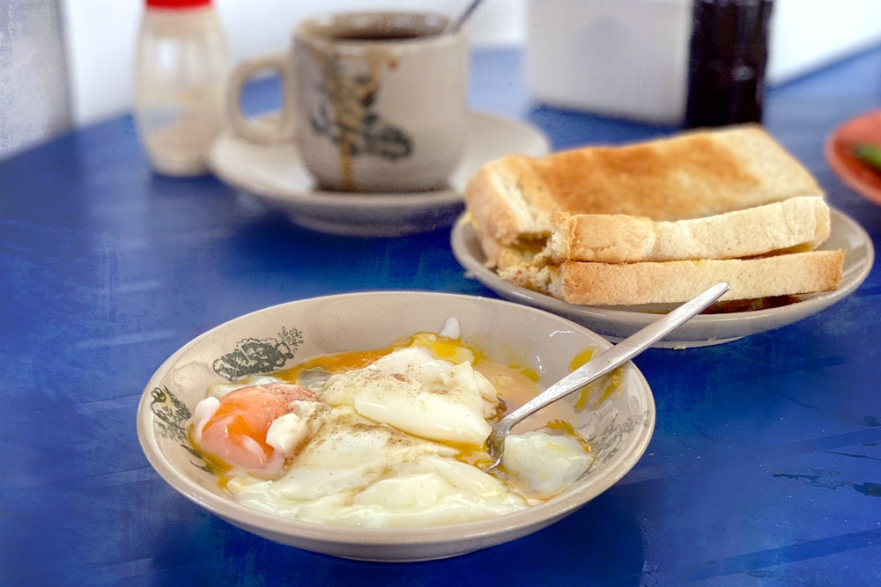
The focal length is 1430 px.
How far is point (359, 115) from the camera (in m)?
0.59
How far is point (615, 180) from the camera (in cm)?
56.3
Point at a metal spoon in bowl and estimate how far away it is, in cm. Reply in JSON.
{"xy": [601, 366], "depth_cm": 42.9}
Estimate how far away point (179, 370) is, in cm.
43.4
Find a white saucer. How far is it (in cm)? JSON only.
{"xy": [365, 209], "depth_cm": 57.9}
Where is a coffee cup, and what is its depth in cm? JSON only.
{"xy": [367, 100], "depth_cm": 59.1}
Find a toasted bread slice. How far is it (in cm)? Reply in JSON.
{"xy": [637, 182], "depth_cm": 56.4}
